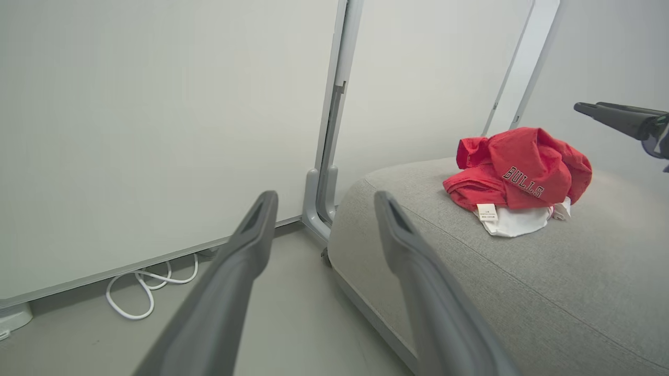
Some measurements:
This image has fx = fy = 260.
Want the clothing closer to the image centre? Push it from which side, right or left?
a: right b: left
a
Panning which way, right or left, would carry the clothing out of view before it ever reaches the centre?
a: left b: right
a
